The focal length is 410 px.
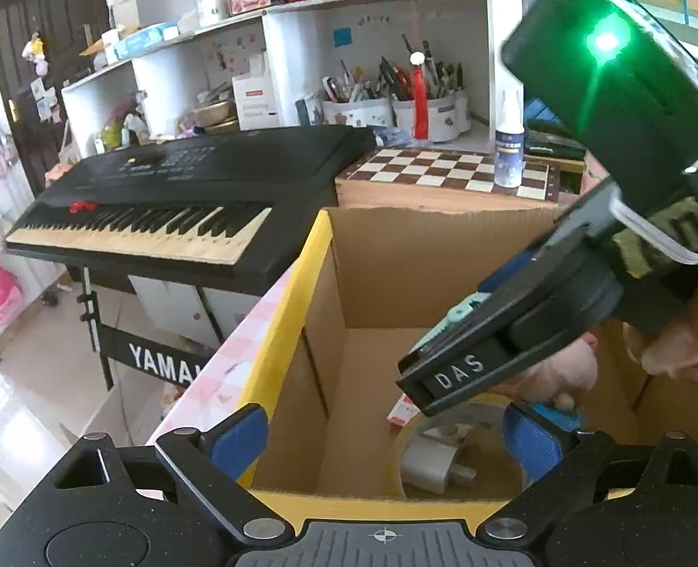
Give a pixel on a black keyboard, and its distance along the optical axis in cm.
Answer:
[175,202], 61.0 cm

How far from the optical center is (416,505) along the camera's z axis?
0.12 m

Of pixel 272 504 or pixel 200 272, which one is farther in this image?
pixel 200 272

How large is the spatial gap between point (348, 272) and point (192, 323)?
103.4 cm

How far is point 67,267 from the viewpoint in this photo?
2.02m

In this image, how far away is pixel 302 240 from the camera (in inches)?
19.00

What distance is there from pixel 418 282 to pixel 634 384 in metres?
0.18

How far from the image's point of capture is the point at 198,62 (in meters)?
0.92

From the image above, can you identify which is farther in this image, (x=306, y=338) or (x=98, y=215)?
(x=98, y=215)

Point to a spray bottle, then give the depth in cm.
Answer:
(509, 148), 41.3 cm

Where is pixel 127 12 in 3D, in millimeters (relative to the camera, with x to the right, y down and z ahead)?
(-690, -824, 920)

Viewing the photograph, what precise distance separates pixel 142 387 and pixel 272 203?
0.93 m

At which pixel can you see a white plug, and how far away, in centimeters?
(431, 465), 21.6 centimeters

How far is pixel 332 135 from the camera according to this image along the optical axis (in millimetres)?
622

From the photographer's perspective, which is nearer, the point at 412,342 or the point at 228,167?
the point at 412,342

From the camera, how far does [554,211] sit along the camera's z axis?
260 mm

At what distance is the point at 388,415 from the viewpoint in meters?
0.28

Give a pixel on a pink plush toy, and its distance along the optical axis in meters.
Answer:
(567, 369), 0.223 meters

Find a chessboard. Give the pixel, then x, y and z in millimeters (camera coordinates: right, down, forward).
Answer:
(440,175), at (111, -135, 489)

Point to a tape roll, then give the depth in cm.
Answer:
(413,434), 22.8 cm

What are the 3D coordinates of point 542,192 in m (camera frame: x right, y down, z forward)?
(0.218, -0.108, 0.427)

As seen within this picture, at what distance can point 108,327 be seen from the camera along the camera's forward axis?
101.8 centimetres

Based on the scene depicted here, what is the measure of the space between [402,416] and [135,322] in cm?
148.0
